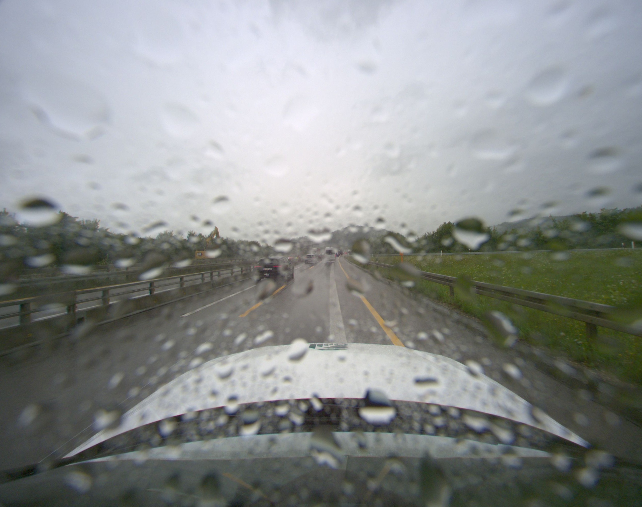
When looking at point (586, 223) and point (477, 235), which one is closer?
point (586, 223)

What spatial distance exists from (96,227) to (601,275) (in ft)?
187

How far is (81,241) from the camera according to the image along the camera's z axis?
36.0 metres

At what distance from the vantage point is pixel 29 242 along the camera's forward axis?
30288 mm

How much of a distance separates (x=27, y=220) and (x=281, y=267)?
4156cm

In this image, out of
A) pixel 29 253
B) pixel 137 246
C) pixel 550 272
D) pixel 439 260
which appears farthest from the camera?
pixel 137 246

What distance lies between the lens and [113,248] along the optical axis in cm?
4079

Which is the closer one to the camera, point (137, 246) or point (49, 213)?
point (49, 213)

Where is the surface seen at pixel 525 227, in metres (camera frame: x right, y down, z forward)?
(33.07, -3.93, 39.68)

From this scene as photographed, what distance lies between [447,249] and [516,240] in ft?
44.2

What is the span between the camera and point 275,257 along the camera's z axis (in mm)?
13090

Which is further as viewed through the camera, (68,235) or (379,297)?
(68,235)

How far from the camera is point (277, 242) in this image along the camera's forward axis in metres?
13.2

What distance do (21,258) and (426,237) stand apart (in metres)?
67.6

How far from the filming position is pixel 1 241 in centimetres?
2757

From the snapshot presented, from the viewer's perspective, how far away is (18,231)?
29632 millimetres

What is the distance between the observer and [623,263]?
11852 millimetres

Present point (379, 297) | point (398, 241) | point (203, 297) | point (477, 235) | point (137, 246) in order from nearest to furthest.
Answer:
point (379, 297), point (203, 297), point (477, 235), point (137, 246), point (398, 241)

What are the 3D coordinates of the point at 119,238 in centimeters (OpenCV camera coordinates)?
(-3920, -266, 4576)

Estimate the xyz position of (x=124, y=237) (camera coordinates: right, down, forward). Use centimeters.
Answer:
(-3894, -286, 4659)

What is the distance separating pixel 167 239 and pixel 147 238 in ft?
15.1

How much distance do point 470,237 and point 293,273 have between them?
43525 mm

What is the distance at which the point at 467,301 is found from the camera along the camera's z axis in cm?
654
